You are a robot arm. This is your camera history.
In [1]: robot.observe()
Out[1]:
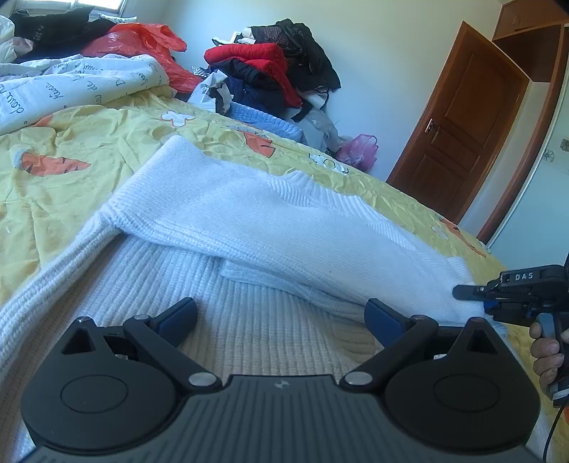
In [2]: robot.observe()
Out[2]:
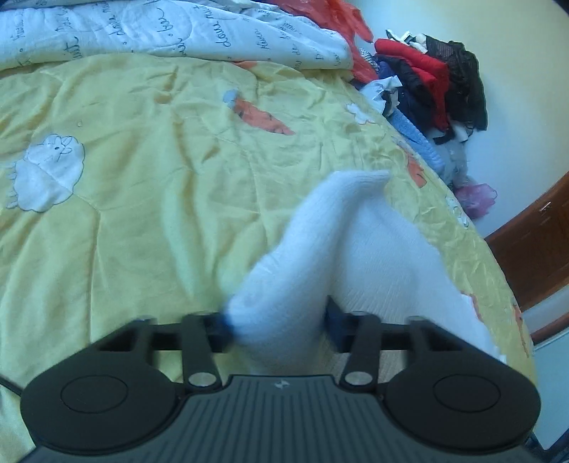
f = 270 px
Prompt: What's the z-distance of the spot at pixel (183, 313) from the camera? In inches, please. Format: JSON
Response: {"answer_in": 5.2}

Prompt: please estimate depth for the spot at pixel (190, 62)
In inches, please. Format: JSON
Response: {"answer_in": 10.2}

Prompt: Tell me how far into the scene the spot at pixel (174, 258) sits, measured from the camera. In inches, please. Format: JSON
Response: {"answer_in": 5.7}

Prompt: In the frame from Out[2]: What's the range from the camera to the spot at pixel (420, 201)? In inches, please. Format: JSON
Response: {"answer_in": 16.0}

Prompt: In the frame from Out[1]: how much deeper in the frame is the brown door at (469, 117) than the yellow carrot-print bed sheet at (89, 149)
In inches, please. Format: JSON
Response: {"answer_in": 58.7}

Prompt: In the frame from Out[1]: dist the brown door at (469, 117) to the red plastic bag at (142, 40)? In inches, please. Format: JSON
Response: {"answer_in": 95.4}

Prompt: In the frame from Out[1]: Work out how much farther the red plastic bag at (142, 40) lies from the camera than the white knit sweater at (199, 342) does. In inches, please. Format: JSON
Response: {"answer_in": 17.8}

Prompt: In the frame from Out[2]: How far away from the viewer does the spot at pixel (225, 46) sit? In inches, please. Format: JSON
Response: {"answer_in": 11.2}

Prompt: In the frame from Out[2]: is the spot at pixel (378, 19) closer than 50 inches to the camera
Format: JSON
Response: {"answer": false}

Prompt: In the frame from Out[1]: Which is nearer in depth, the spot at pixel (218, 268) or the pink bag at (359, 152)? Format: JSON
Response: {"answer": "spot at pixel (218, 268)"}

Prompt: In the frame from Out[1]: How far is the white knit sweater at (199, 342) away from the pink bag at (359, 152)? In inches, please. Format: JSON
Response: {"answer_in": 75.4}

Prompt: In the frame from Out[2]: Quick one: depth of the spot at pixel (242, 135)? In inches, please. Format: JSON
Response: {"answer_in": 9.4}

